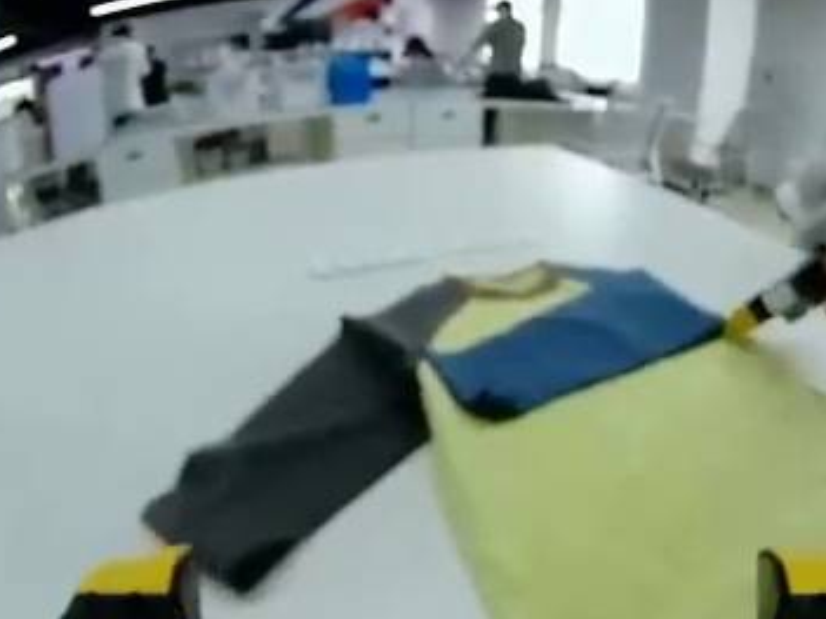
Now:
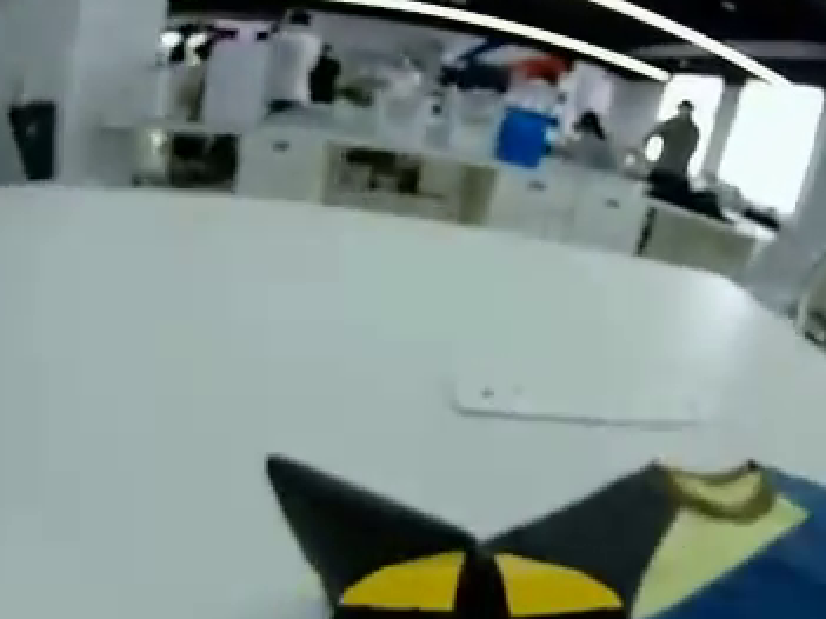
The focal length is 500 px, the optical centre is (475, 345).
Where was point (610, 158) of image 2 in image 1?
[442, 74]
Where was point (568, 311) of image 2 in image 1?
[389, 204]
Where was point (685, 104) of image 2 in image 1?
[503, 5]
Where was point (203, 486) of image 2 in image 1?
[148, 370]
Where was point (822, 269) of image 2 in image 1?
[664, 121]
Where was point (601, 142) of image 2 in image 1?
[430, 62]
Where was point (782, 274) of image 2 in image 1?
[629, 134]
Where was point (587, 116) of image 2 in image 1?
[412, 41]
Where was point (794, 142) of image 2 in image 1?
[624, 15]
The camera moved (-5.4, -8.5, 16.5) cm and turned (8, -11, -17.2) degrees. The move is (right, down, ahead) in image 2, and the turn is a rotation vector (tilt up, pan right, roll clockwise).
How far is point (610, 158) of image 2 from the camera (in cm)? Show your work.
Match in image 1: (442, 74)
Lens distortion: too large to triangulate
Depth by eye ~ 417.9 cm
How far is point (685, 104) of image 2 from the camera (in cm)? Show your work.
Match in image 1: (503, 5)
Lens distortion: too large to triangulate
Depth by eye ~ 452.4 cm
